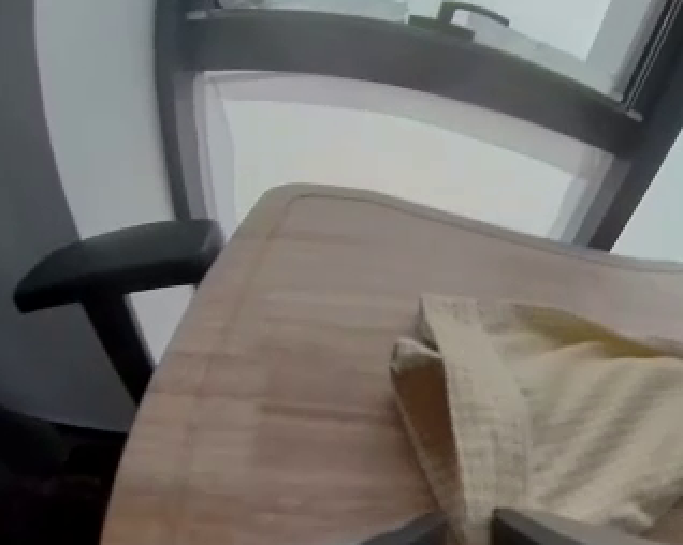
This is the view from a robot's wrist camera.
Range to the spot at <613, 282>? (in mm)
Roughly 283 mm.

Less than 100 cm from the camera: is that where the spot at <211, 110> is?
Yes.

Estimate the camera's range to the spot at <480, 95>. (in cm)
Roughly 54.9 cm.

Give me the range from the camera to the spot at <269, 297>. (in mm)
Roughly 235 mm.

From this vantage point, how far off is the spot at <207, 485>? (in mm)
Roughly 130 mm.

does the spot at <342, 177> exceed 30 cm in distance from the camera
Yes.

